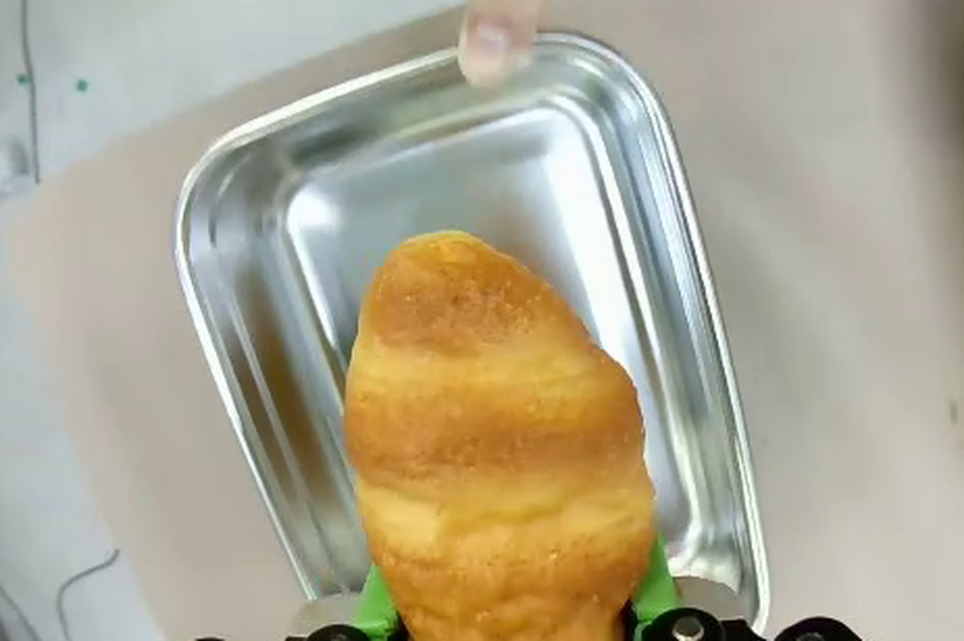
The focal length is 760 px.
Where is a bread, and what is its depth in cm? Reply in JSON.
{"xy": [498, 456], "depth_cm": 10.6}
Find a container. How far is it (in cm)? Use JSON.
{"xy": [602, 221], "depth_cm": 21.7}
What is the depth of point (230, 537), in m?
0.267
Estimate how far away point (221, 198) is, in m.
0.189
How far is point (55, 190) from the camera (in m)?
0.242
